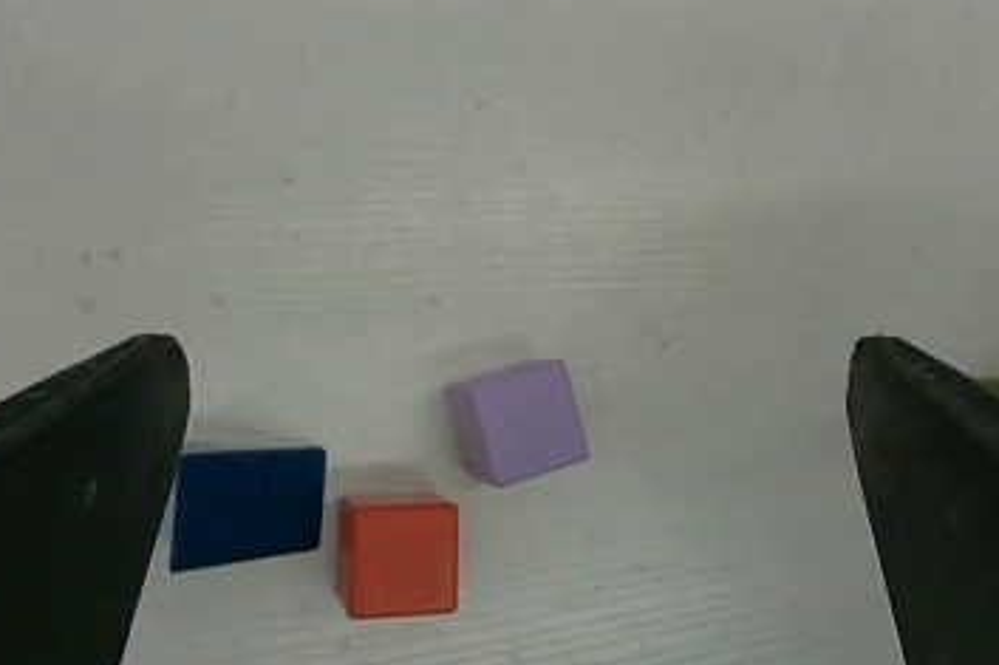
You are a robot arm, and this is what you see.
Question: Do we move right or left to line up with the dark blue wedge at pixel (247, 505)?
Answer: left

Question: How far ahead, along the approach direction, is the dark blue wedge at pixel (247, 505) from the gripper fingers (cm)? Number only.
Answer: 6.1

